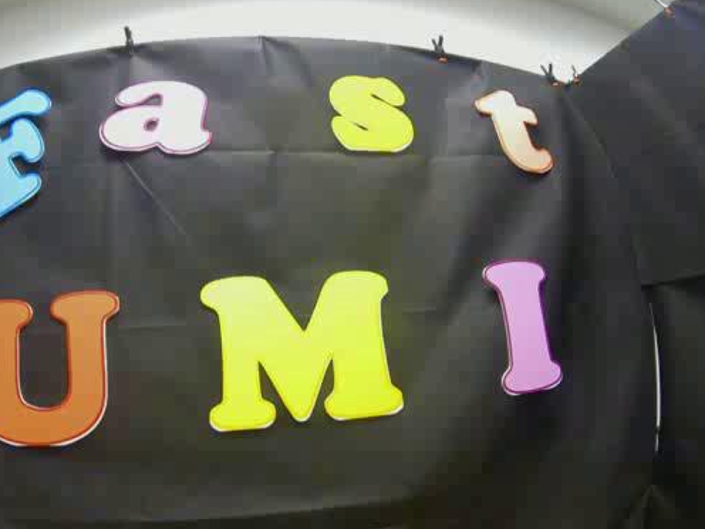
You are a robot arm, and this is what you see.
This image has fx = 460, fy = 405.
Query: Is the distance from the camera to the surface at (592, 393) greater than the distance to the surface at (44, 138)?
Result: yes
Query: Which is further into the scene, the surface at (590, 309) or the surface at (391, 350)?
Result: surface at (590, 309)
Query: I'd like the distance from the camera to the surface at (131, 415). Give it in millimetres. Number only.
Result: 617
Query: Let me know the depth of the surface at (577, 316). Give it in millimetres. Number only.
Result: 917
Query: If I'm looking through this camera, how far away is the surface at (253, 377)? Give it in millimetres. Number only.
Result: 702
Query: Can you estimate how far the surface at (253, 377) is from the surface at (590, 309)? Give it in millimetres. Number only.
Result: 753
